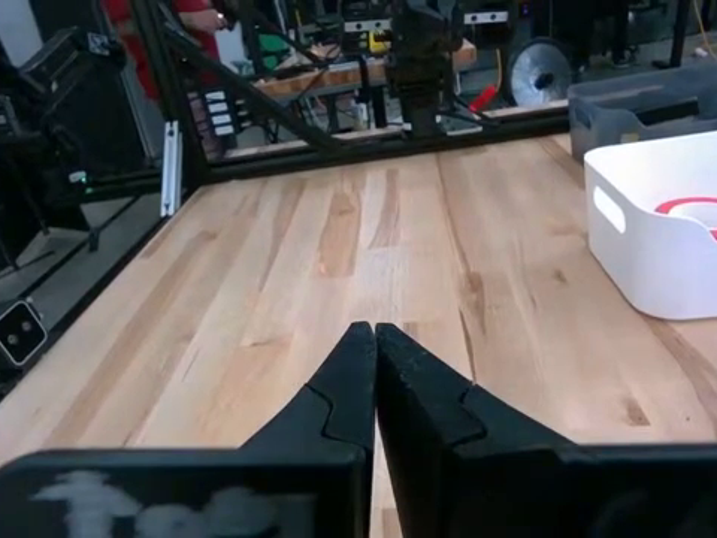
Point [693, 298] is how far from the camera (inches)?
13 in
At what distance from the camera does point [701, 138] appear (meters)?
0.40 m
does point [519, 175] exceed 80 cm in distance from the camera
nope
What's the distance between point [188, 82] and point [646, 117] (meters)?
0.62 m
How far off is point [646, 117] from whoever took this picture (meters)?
0.57 m
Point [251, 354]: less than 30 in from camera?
yep
